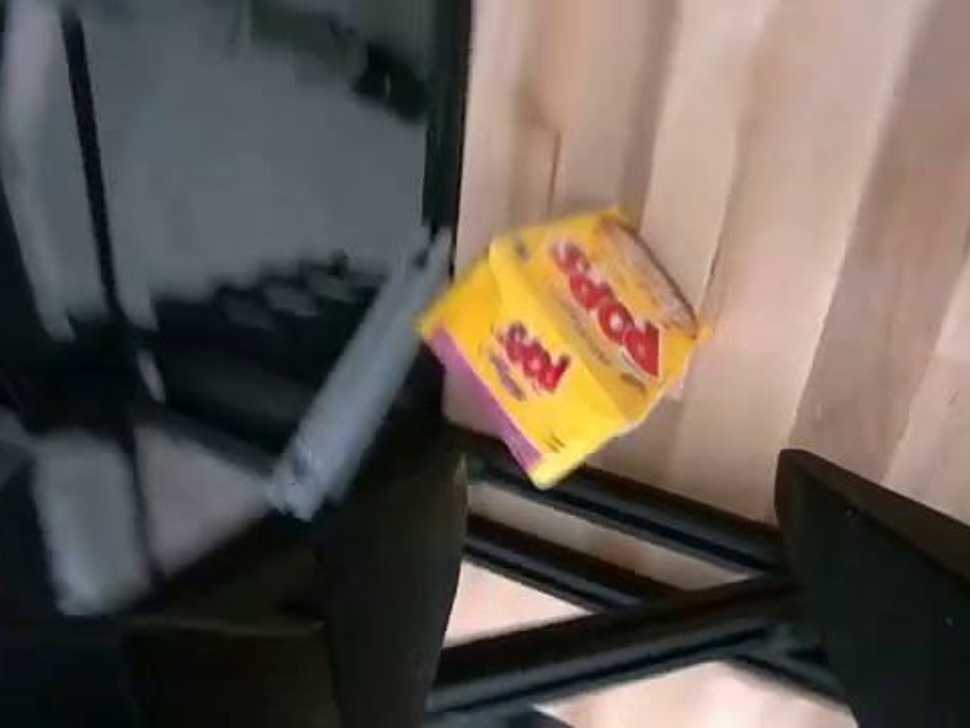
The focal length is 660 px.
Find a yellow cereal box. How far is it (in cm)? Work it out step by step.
Pixel: (564, 330)
Edges: (493, 239), (635, 423)
Apparent size = √((635 − 493)² + (423 − 239)²) = 232 px
Real size ≈ 7.3 cm
Distance from the camera = focal length × real size ÷ apparent size = 660 × 7.3 ÷ 232 = 20.8 cm
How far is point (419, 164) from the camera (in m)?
0.336
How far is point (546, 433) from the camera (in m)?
0.207
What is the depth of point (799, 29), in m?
0.256
